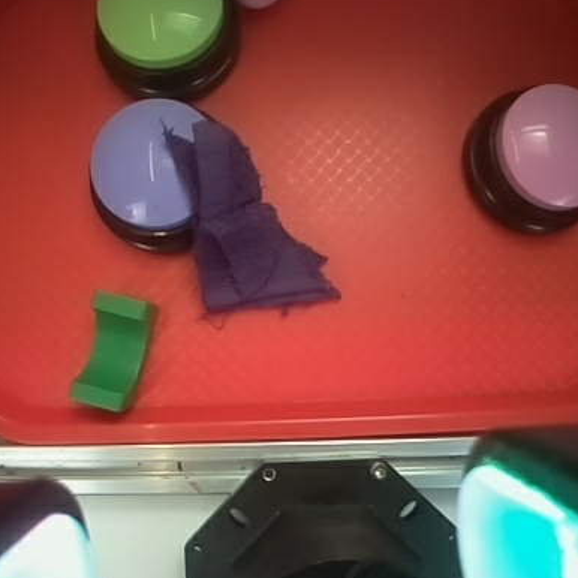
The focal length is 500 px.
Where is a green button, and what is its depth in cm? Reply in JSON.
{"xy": [157, 11], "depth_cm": 25.8}
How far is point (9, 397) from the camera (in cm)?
27.5
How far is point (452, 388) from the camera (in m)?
0.286
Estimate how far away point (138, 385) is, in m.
0.279
